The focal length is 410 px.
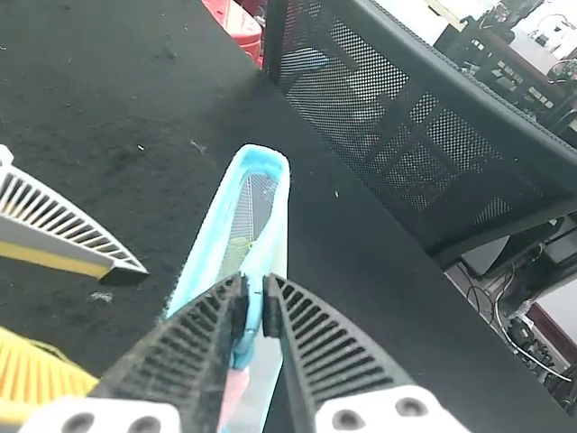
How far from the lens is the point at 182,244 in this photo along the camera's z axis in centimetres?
38.0

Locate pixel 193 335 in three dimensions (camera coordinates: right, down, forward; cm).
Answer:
(-2.1, 2.8, 9.5)

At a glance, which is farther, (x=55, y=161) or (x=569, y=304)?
(x=569, y=304)

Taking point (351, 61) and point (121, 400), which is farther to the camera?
point (351, 61)

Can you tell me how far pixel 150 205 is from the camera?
0.392 metres

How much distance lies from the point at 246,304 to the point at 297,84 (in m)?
0.516

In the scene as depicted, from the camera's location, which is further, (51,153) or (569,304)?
(569,304)

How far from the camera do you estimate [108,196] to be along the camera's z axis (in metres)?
0.380

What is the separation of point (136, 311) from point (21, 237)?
0.196m

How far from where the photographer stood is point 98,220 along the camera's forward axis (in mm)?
363

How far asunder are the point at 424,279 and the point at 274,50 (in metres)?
0.368

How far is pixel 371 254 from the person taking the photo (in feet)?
1.535

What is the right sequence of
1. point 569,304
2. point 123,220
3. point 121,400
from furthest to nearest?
1. point 569,304
2. point 123,220
3. point 121,400

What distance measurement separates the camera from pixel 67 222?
15.6 cm

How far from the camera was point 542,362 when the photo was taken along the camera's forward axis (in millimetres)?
1302

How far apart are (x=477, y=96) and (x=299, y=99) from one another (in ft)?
0.844

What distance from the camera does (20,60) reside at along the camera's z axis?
0.435m

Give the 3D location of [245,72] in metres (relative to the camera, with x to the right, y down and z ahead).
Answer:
(-0.054, -0.197, 0.579)

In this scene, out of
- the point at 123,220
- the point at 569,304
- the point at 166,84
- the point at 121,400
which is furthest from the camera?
the point at 569,304

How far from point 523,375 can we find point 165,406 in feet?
1.615

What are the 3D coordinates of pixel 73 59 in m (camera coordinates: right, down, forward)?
(-0.239, -0.173, 0.466)

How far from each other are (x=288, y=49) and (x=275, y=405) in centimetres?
45.5

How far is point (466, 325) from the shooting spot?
460 millimetres
